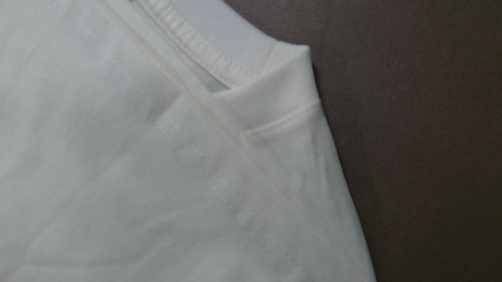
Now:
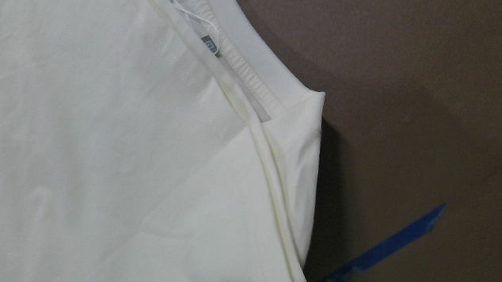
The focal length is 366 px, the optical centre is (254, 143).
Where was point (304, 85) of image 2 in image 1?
moved
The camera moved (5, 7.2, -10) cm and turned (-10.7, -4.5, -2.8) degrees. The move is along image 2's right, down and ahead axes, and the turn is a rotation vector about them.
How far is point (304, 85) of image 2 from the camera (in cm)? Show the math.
Same point in image 1: it moved, so can't triangulate
Estimated depth: about 22.1 cm
